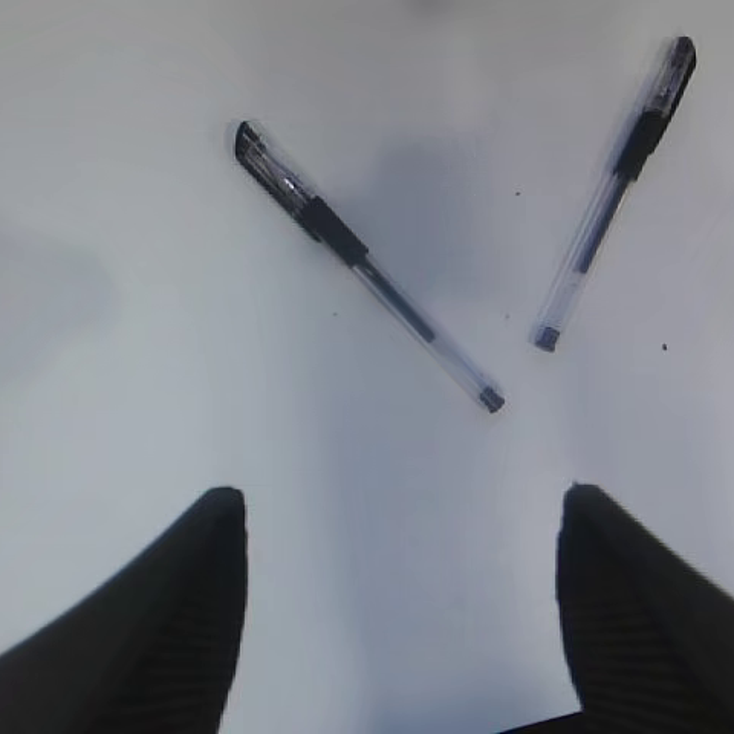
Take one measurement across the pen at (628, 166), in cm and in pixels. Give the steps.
Physical size ≈ 14.9 cm
Opposite edges: (537, 347), (692, 41)
Size in the image = √((692 - 537)² + (347 - 41)²) = 343 px
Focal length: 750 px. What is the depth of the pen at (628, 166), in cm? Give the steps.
Distance from the camera = focal length × physical size / size in the image = 750 × 14.9 / 343 = 32.6 cm
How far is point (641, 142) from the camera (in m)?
0.322
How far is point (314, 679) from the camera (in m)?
0.296
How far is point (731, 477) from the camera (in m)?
0.335
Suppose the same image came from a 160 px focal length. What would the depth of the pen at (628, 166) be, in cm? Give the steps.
Distance from the camera = focal length × physical size / size in the image = 160 × 14.9 / 343 = 7.0 cm
